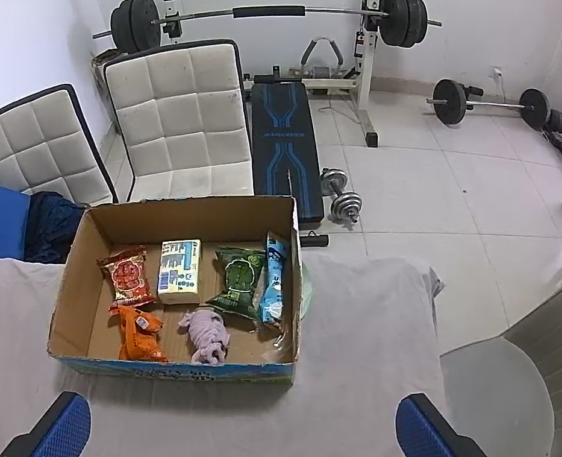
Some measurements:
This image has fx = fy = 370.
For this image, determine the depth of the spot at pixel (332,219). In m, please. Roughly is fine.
Approx. 1.6m
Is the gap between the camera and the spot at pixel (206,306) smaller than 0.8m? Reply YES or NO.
YES
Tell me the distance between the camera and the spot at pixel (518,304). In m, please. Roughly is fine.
Approx. 1.4m
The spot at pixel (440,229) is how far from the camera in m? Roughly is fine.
Approx. 1.6m
